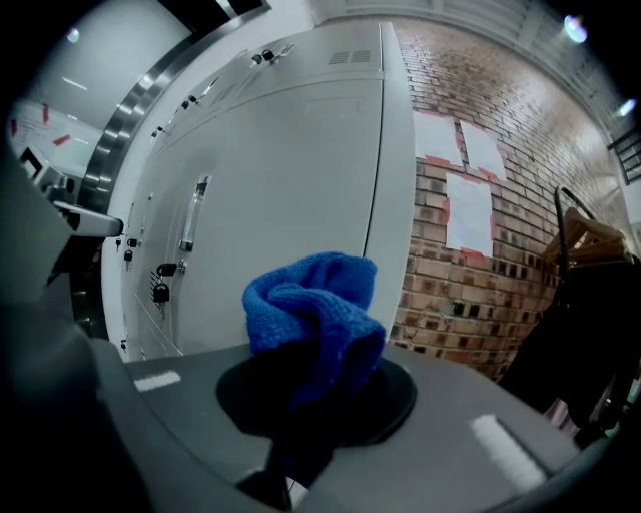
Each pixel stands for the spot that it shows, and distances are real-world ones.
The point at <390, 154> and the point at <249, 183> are 137 millimetres apart.
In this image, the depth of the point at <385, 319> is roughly 98 millimetres.
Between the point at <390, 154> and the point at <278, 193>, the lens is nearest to the point at <390, 154>.
